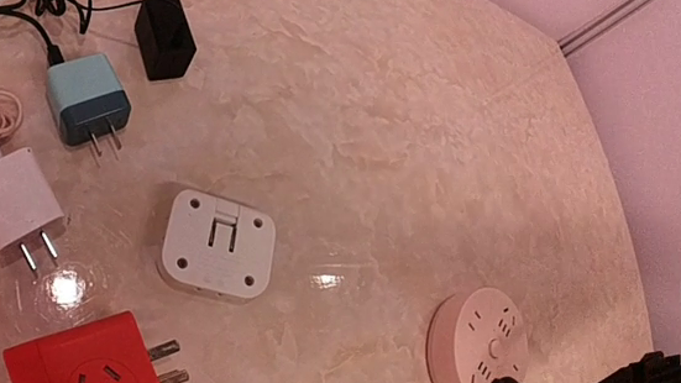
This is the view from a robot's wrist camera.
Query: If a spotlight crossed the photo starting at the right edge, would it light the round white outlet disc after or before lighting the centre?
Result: before
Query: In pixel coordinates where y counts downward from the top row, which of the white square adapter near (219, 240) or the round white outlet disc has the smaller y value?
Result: the white square adapter
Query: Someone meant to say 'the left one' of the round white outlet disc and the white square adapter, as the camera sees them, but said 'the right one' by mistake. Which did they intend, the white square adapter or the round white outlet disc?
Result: the white square adapter
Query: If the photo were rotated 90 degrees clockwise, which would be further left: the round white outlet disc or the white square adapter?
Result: the round white outlet disc
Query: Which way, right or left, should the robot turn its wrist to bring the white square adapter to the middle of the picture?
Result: left
